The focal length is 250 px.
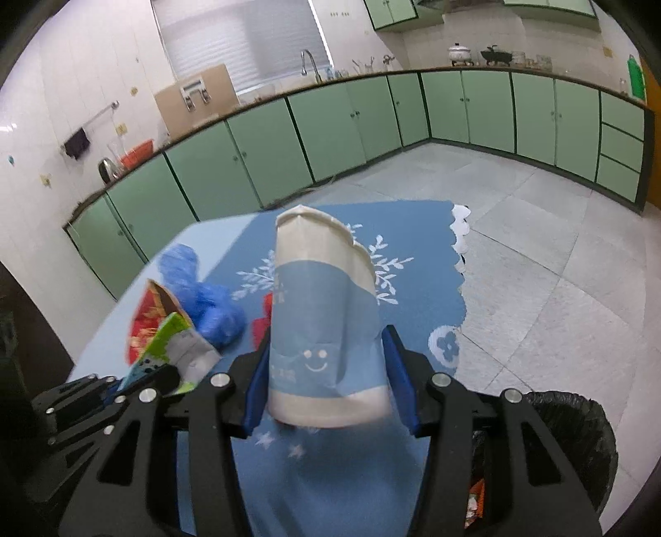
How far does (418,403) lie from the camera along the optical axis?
0.065 metres

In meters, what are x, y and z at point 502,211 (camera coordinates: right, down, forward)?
(0.856, -0.297, 1.041)

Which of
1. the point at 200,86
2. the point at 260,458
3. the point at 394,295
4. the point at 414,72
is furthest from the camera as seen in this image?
the point at 414,72

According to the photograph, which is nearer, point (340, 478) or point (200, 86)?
point (340, 478)

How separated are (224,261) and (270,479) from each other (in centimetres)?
30.2

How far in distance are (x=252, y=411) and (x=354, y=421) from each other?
32mm

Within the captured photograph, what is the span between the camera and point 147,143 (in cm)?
106.5

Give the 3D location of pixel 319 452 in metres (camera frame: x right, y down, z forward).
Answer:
(-0.008, 0.118, 0.133)

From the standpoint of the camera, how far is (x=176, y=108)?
3.870 ft

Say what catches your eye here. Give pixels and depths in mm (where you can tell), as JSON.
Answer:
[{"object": "black-lined bin", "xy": [578, 430]}, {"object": "grey tiled floor", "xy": [537, 248], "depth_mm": 803}]

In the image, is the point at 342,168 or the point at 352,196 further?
the point at 342,168

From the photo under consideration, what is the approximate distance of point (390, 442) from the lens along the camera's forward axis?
126 millimetres

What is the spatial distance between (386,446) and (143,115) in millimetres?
2213

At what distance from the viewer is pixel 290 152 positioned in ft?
5.109

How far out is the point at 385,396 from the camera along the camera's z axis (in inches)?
3.24

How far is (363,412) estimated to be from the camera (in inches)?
2.82

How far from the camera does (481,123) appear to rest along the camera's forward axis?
5.011 ft

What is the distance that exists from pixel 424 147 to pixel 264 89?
1465 mm
